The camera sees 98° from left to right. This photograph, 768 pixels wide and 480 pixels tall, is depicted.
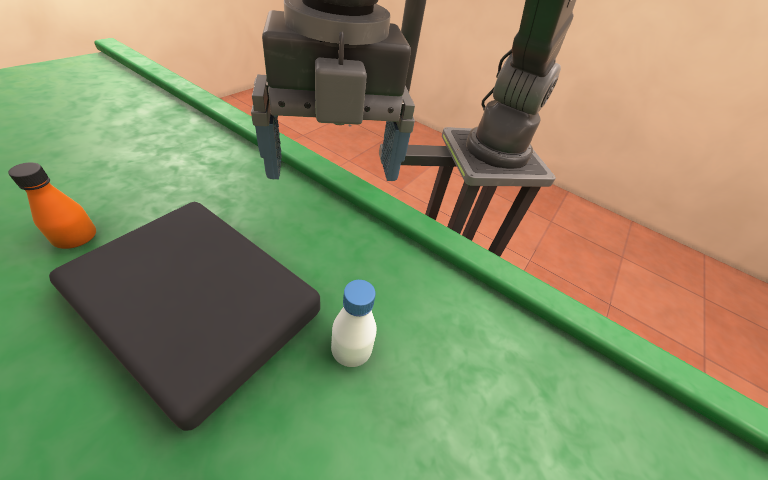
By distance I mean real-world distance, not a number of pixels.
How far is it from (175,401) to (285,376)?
125mm

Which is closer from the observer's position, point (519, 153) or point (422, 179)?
point (519, 153)

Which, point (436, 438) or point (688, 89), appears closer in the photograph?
point (436, 438)

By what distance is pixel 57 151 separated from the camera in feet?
2.258

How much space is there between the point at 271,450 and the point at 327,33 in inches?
16.47

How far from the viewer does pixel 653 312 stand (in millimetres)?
1664

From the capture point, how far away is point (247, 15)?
2416mm

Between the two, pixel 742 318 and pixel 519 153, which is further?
pixel 742 318

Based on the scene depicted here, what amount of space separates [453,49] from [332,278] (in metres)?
2.242

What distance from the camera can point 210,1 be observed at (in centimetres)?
217.7

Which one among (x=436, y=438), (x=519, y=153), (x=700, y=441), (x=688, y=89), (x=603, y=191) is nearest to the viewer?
(x=436, y=438)

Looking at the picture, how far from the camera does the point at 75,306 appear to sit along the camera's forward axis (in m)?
0.422

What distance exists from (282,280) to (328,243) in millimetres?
148

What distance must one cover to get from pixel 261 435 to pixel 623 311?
5.955ft

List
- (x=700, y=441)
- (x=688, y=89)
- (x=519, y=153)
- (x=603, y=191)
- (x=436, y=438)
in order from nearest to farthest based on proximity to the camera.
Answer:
(x=436, y=438), (x=700, y=441), (x=519, y=153), (x=688, y=89), (x=603, y=191)

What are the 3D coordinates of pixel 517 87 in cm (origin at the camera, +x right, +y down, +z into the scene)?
(23.1, -26.4, 58.3)

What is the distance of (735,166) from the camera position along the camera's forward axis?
1.749 metres

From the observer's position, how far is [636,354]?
0.504 meters

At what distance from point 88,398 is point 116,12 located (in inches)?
90.75

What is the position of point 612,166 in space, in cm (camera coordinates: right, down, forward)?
(141.1, -45.4, 208.0)

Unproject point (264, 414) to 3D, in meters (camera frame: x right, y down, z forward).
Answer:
(-0.145, 0.212, 0.409)

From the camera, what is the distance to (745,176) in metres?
1.747

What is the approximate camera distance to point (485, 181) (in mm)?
642
